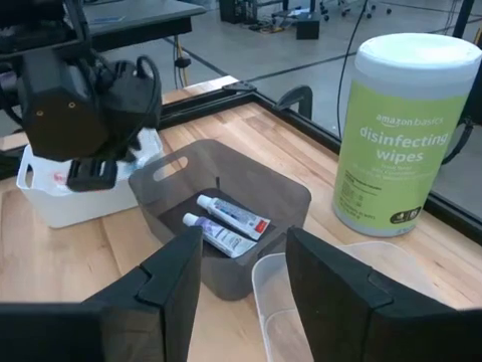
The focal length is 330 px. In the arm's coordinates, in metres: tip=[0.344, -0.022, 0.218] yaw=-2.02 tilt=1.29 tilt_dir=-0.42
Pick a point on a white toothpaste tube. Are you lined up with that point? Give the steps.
White toothpaste tube: at (226, 240)
Spot straight below the gripper: below the picture
Offset right in the picture ~ -0.024 m
Offset up in the picture ~ 0.200 m
Picture right, in the arm's axes = (cos(yaw), sin(yaw)) = (cos(-2.02), sin(-2.02)) = (-0.434, -0.901)
Picture up, in the arm's axes = (-sin(yaw), cos(yaw)) = (0.901, -0.434)
Move = offset right * picture right + offset up * picture up = -0.024 * (-0.434, -0.901) + 0.200 * (0.901, -0.434) = (0.191, -0.065) m
New position = tip + move = (0.344, -0.022) + (0.191, -0.065) = (0.535, -0.087) m
Length of the move = sqrt(0.191**2 + (-0.065)**2) = 0.202 m
Lined up (within 0.02 m)? 0.202 >= 0.02, so no
